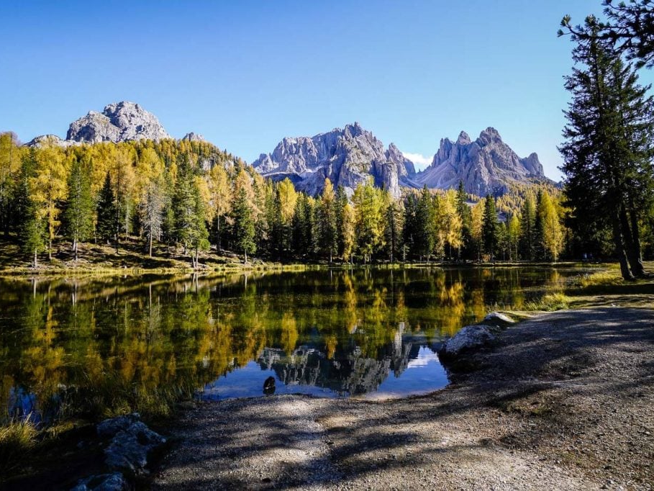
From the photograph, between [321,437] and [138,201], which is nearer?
[321,437]

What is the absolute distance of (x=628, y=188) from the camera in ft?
93.8

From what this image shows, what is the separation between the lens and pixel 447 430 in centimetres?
786

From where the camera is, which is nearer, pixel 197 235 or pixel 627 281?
pixel 627 281

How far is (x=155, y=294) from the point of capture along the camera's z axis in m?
34.5

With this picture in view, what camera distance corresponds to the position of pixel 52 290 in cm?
3540

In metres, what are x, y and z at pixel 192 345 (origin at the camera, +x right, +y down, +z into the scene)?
(-6.49, 4.80, 17.17)

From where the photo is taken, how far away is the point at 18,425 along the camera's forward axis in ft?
25.3

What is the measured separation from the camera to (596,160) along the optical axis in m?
30.0

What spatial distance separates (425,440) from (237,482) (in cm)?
376

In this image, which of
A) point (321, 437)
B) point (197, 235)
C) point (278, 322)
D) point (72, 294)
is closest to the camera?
point (321, 437)

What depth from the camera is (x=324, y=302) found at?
97.8 ft

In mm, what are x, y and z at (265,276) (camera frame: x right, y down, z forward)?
(-10015, 4941, 57698)

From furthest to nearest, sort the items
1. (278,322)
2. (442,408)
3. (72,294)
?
1. (72,294)
2. (278,322)
3. (442,408)

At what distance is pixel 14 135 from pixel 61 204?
17.8 m

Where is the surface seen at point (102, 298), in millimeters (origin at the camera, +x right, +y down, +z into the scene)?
(-19620, 4626, 30980)

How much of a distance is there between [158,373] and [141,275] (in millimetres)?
48116

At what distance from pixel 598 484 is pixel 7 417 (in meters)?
12.7

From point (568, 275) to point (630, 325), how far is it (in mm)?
39897

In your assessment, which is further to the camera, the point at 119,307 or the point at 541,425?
the point at 119,307

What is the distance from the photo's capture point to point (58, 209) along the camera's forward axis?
6035 cm

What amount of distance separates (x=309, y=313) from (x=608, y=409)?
18902mm

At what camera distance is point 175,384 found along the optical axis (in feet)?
39.3
